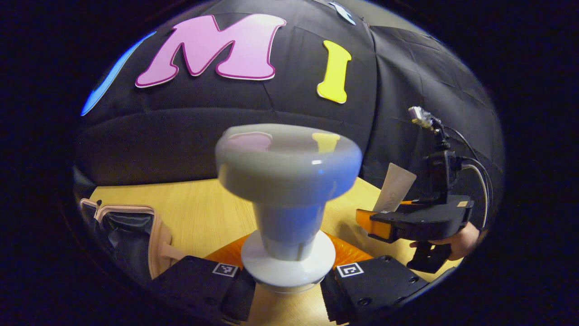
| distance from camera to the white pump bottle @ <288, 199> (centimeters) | 4.3 |
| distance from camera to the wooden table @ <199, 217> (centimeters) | 26.4 |
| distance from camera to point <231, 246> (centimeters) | 9.3 |
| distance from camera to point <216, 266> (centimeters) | 6.1 |
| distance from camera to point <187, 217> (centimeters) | 25.2 |
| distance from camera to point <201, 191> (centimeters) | 34.6 |
